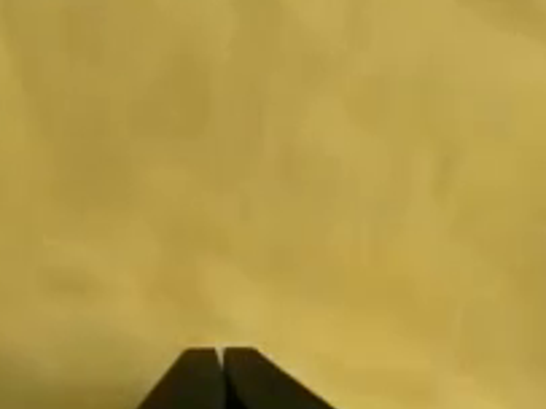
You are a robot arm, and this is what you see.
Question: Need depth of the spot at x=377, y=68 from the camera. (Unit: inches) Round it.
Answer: 7 inches

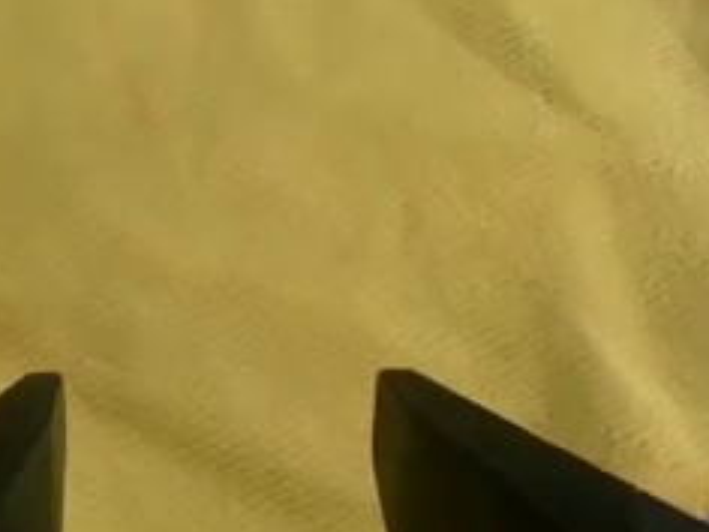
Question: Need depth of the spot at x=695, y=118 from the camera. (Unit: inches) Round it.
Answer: 8 inches

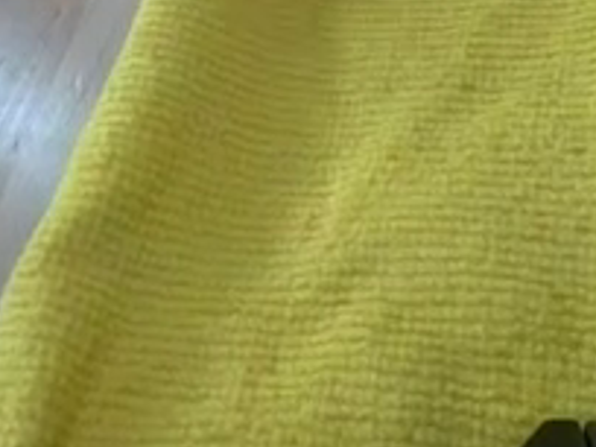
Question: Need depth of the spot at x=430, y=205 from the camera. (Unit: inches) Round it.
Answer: 5 inches

